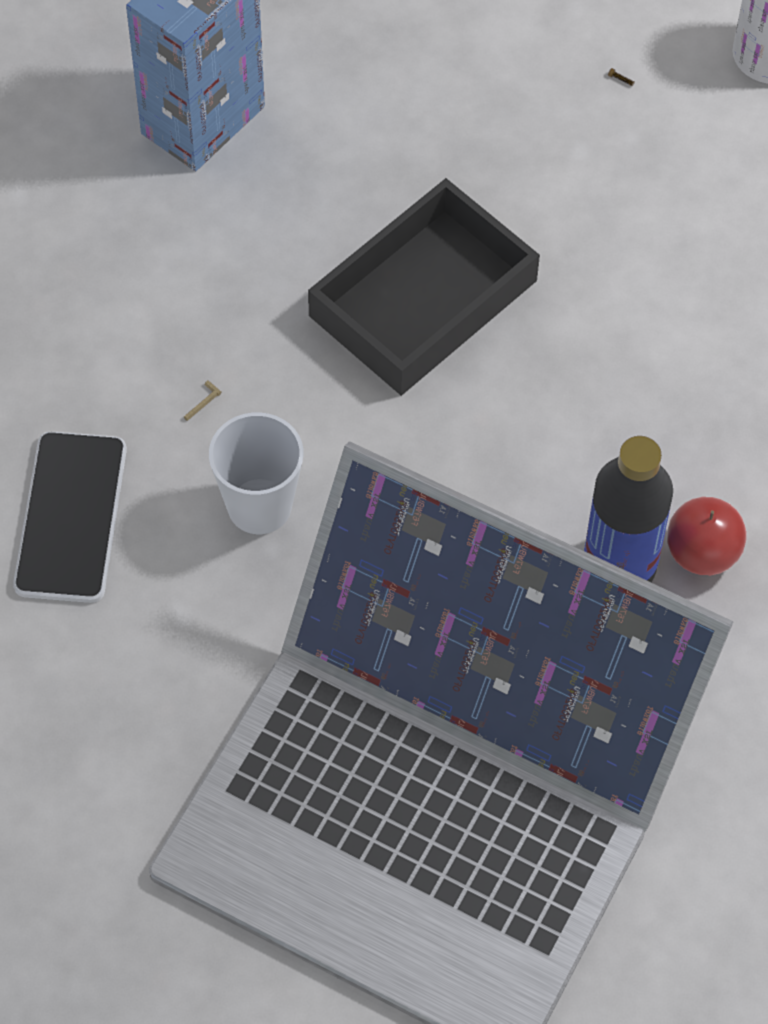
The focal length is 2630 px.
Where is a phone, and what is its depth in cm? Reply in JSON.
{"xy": [70, 517], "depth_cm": 202.5}
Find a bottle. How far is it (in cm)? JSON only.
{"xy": [631, 509], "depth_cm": 189.7}
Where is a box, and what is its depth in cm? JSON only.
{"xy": [196, 72], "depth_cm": 208.9}
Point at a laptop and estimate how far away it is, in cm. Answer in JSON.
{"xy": [445, 753], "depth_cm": 192.9}
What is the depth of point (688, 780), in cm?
193.4
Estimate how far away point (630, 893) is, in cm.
189.2
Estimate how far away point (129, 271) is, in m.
2.145
